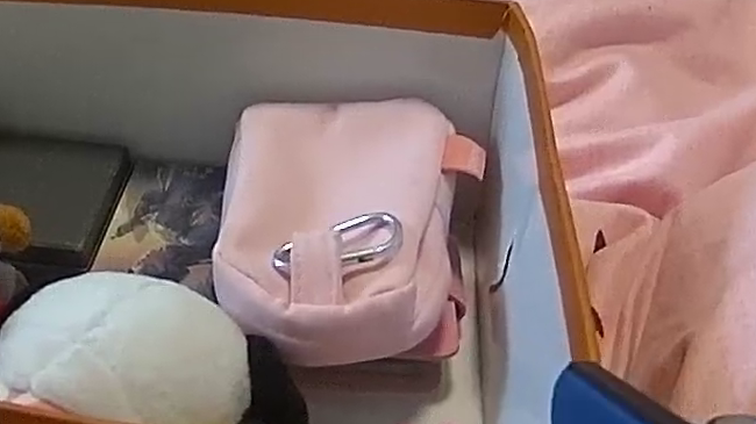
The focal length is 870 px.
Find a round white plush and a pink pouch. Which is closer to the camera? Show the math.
Round white plush: pixel (126, 349), depth ≈ 24.6 cm
Pink pouch: pixel (333, 254), depth ≈ 28.1 cm
Comparison: 24.6 < 28.1
Answer: round white plush
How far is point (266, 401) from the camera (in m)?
0.263
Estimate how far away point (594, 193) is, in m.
0.388
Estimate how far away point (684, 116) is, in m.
0.426
